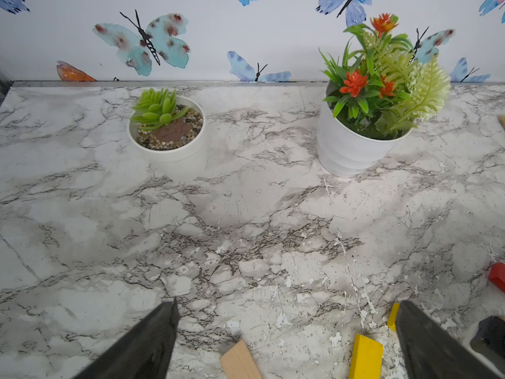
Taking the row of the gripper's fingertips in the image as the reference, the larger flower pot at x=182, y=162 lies above it.
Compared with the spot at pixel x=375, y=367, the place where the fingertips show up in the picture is higher.
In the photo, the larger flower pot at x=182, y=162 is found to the left of the gripper.
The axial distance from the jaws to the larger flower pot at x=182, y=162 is 0.216 metres.
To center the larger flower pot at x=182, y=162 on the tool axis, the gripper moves 0.133 metres left and 0.023 metres down.
